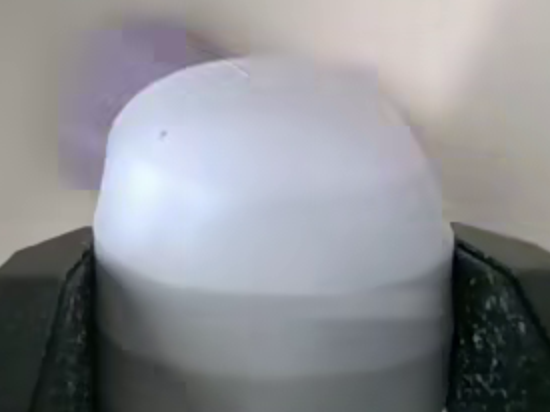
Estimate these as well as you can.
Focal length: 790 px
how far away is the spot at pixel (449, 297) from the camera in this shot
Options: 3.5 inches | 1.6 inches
3.5 inches

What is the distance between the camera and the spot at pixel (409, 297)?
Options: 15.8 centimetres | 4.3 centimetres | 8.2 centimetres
8.2 centimetres

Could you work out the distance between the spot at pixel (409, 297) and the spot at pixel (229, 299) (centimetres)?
1.9 centimetres

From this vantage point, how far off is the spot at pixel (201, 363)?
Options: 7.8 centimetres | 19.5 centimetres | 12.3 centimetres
7.8 centimetres

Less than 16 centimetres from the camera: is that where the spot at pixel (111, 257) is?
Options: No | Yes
Yes

